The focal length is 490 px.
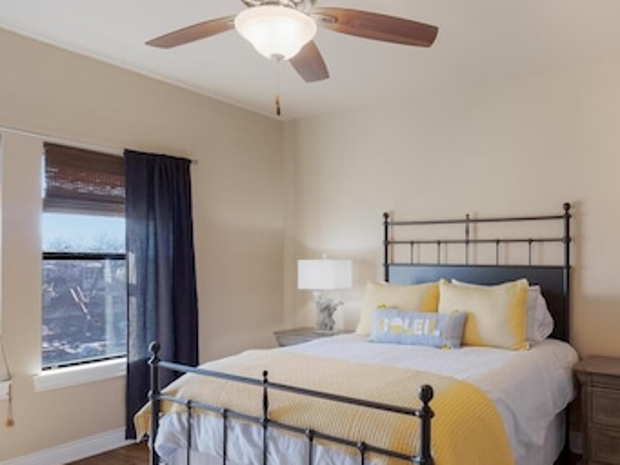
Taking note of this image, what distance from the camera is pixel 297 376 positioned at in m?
2.26

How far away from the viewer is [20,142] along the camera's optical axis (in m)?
3.56

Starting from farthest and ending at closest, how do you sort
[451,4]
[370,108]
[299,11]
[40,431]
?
[370,108] > [40,431] > [451,4] > [299,11]

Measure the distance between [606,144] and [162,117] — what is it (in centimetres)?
333

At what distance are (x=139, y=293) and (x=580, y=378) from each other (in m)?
3.11

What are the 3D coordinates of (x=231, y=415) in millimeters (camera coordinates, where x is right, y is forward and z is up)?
(-320, 2204, -797)

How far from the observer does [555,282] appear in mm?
3238

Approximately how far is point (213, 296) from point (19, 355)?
4.68 feet

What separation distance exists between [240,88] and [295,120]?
918 millimetres

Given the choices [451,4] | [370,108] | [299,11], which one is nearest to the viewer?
[299,11]

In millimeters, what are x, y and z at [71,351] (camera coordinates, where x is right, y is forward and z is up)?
(-1597, 3774, -842)

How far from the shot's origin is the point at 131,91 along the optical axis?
4.07 m

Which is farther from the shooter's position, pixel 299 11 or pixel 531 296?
pixel 531 296

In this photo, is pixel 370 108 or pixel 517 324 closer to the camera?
pixel 517 324

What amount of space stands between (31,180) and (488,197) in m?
3.11

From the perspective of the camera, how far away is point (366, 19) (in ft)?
6.90

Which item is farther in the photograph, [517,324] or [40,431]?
[40,431]

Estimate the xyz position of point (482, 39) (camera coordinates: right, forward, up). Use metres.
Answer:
(1.11, 3.06, 1.22)

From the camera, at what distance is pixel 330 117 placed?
15.9 ft

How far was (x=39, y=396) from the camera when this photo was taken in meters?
3.55

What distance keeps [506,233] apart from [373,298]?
113 centimetres

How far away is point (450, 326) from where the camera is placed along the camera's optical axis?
299 cm

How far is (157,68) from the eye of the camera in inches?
159
